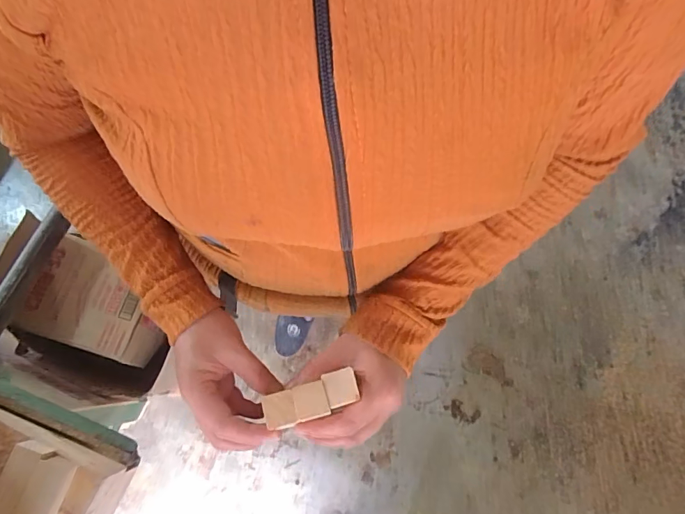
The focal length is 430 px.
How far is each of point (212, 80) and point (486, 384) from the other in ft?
4.266

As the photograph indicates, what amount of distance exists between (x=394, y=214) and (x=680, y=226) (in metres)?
1.611

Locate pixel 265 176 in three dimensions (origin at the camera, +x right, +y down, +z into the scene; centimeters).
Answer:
(-4.2, -4.3, 22.5)

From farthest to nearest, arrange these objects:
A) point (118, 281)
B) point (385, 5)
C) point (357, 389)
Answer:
point (118, 281) > point (357, 389) > point (385, 5)

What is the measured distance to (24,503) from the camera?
0.328 meters

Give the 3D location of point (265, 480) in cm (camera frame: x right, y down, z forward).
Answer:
(-22.1, 63.2, 120.1)

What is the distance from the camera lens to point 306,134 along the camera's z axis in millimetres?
205

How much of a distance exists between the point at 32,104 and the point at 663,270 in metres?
1.680

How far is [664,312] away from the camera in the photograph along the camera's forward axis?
56.38 inches

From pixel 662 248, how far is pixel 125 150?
1.655 meters

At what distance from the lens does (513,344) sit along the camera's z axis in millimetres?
1358

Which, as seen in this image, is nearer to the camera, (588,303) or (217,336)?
(217,336)

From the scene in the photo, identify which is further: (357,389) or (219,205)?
(357,389)

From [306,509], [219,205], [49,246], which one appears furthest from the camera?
[306,509]

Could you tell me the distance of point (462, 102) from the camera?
0.205m

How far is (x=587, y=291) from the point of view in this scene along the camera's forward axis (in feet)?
4.679

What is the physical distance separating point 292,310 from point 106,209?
0.214m

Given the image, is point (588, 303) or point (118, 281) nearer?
point (118, 281)

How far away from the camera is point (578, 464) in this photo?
1296 millimetres

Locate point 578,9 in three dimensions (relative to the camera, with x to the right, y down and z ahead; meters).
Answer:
(0.095, -0.102, 0.192)

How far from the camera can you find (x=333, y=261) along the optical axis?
13.64 inches

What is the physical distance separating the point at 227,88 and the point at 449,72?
100mm

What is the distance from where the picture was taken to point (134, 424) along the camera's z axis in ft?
3.902
